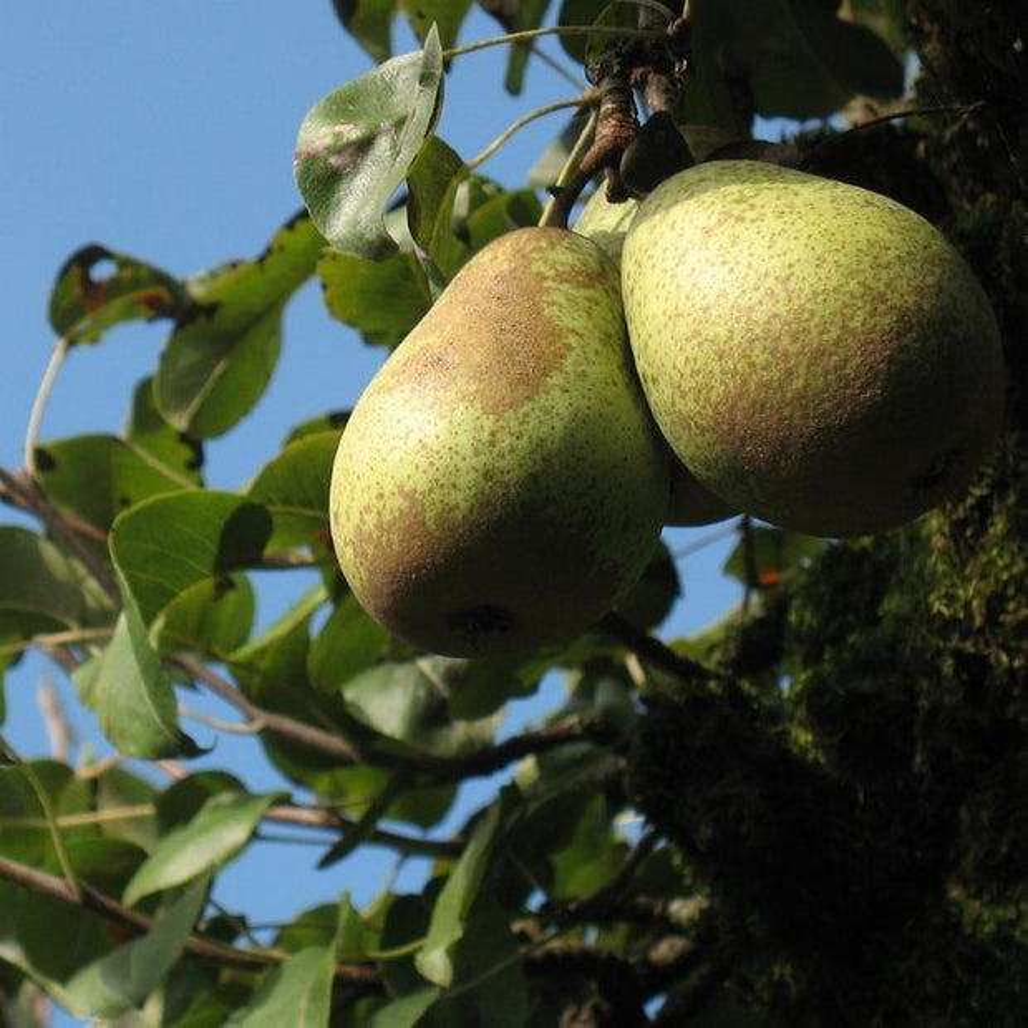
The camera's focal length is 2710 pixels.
The leaf with brown spots at 367,148 sits 55.5 cm from the camera.
The estimated depth of the branch at 407,760 from the camera is 77.7 cm.
The estimated distance from the fruit cluster at 659,400 to the pear at 503,458 is 3.6 cm.
From the viewpoint of this photo, point 655,315 is 53.8 cm away.
Of point 970,30 and the pear at 503,458, the one nearer the lens is the pear at 503,458.
